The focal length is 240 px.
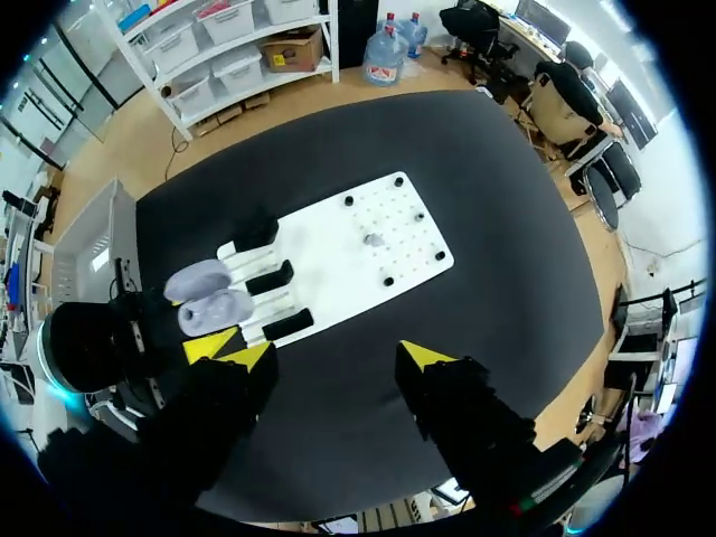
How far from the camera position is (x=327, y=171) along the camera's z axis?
13.36 inches

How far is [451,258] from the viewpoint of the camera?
302 millimetres

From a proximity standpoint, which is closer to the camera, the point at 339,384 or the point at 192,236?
the point at 339,384

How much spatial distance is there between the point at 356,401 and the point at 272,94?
1.847 m

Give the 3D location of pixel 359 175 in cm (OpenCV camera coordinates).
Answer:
(2.3, -12.8, 33.8)

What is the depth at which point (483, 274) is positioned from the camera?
0.993ft

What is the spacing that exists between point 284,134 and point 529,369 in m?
0.573

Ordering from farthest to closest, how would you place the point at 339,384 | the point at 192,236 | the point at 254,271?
the point at 192,236 > the point at 254,271 > the point at 339,384

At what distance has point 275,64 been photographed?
110.6cm

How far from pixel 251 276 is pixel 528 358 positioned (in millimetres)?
442

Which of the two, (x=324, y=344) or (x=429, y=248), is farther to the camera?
(x=429, y=248)

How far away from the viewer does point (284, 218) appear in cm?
31.5

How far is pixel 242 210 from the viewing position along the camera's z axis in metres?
0.326

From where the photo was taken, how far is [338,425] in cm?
25.8

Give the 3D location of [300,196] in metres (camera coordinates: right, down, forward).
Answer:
(-0.063, -0.093, 0.330)

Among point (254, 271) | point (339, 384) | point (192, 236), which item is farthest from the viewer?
point (192, 236)

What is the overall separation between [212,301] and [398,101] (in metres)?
0.459

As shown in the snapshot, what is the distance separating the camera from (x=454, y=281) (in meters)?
0.301

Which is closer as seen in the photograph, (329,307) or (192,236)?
(329,307)

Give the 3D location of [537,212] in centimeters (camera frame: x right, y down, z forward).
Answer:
(36.4, -9.2, 32.8)

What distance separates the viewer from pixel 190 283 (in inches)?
4.62

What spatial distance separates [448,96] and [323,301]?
0.488 meters

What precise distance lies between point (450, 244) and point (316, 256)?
0.188m
